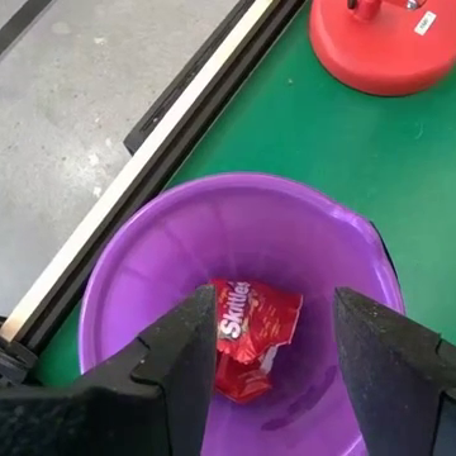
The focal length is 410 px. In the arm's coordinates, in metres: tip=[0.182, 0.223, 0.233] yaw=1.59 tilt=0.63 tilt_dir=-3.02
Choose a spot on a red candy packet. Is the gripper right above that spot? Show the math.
Red candy packet: pixel (256, 309)
Going straight down, the gripper lands at: (275, 331)
Offset right in the picture ≈ -0.014 m
Offset up in the picture ≈ 0.015 m
Picture right, in the arm's axes = (cos(yaw), sin(yaw)) = (cos(1.59), sin(1.59)) = (-0.019, 1.000)
Picture up, in the arm's axes = (-sin(yaw), cos(yaw)) = (-1.000, -0.019)
Move = offset right × picture right + offset up × picture up = -0.014 × (-0.019, 1.000) + 0.015 × (-1.000, -0.019) = (-0.015, -0.014) m
New position = tip + move = (0.182, 0.223) + (-0.015, -0.014) = (0.167, 0.209) m
Distance to move = √((-0.015)² + (-0.014)²) = 0.021 m
Lined up (within 0.02 m)? 0.021 ≥ 0.02, so no
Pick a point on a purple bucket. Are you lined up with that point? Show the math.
Purple bucket: pixel (242, 226)
Going straight down, the gripper lands at: (275, 331)
Offset right in the picture ≈ -0.021 m
Offset up in the picture ≈ 0.065 m
Picture right, in the arm's axes = (cos(yaw), sin(yaw)) = (cos(1.59), sin(1.59)) = (-0.019, 1.000)
Picture up, in the arm's axes = (-sin(yaw), cos(yaw)) = (-1.000, -0.019)
Move = offset right × picture right + offset up × picture up = -0.021 × (-0.019, 1.000) + 0.065 × (-1.000, -0.019) = (-0.065, -0.022) m
New position = tip + move = (0.182, 0.223) + (-0.065, -0.022) = (0.117, 0.201) m
Distance to move = √((-0.065)² + (-0.022)²) = 0.069 m
Lined up (within 0.02 m)? 0.069 ≥ 0.02, so no
